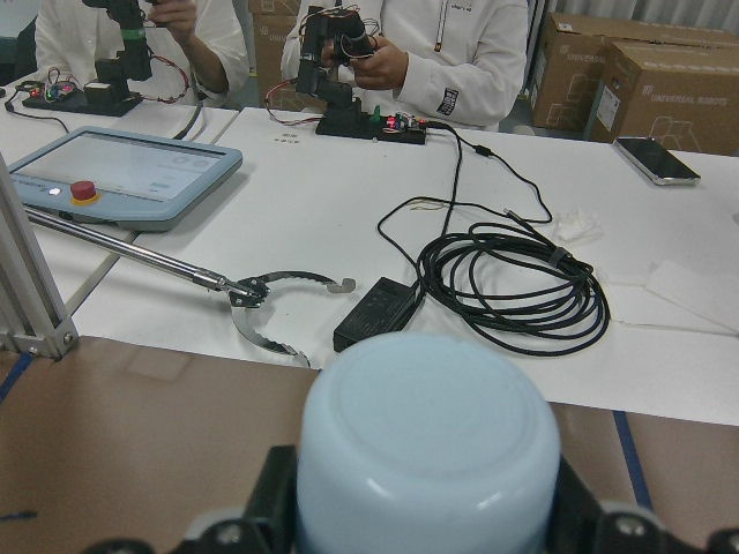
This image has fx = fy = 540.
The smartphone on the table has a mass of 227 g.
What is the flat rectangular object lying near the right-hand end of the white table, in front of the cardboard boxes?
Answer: It is a smartphone.
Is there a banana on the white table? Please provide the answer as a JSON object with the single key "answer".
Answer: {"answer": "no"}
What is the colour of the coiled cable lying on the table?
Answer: The coiled cable is black.
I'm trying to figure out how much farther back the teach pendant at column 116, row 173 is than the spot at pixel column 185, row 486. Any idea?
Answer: ~40.4 cm
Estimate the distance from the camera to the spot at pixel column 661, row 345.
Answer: ~59.7 cm
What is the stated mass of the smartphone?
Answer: 227 g
